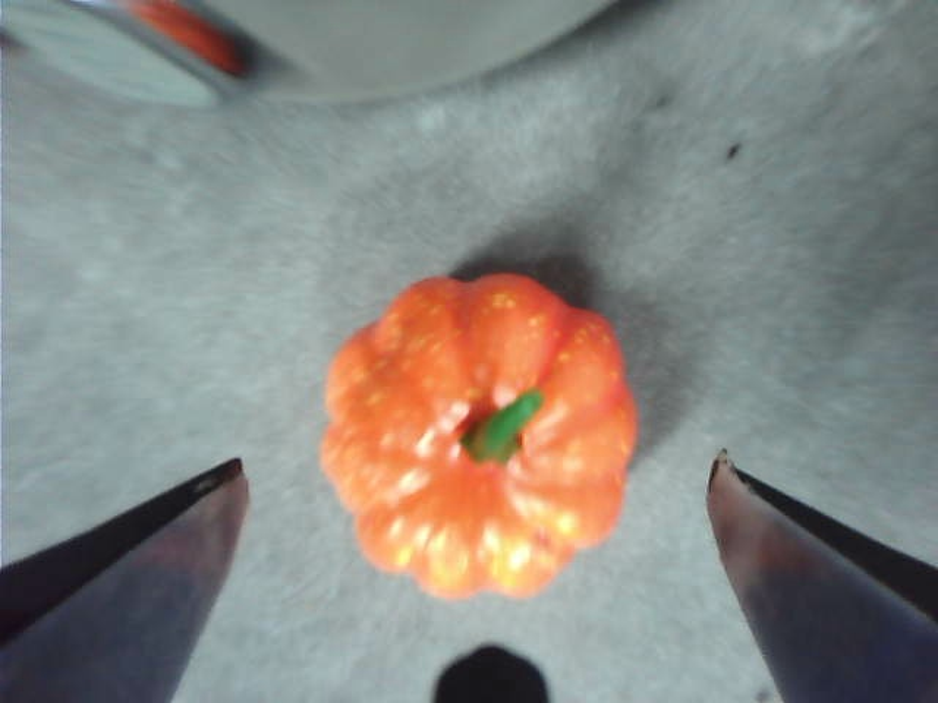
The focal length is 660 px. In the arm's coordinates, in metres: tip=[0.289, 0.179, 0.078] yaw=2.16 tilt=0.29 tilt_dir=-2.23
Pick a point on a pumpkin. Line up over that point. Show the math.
Pumpkin: at (479, 438)
Spot straight below the gripper: (485, 459)
Offset right in the image ≈ -0.001 m
Offset up in the image ≈ 0.006 m
Image right, in the arm's axes = (cos(yaw), sin(yaw)) = (cos(2.16), sin(2.16)) = (-0.556, 0.831)
Image up, in the arm's axes = (-sin(yaw), cos(yaw)) = (-0.831, -0.556)
Move = offset right × image right + offset up × image up = -0.001 × (-0.556, 0.831) + 0.006 × (-0.831, -0.556) = (-0.004, -0.004) m
New position = tip + move = (0.289, 0.179) + (-0.004, -0.004) = (0.285, 0.175) m
Length of the move = √((-0.004)² + (-0.004)²) = 0.006 m
Already lined up (within 0.02 m)? 0.006 < 0.02, so yes
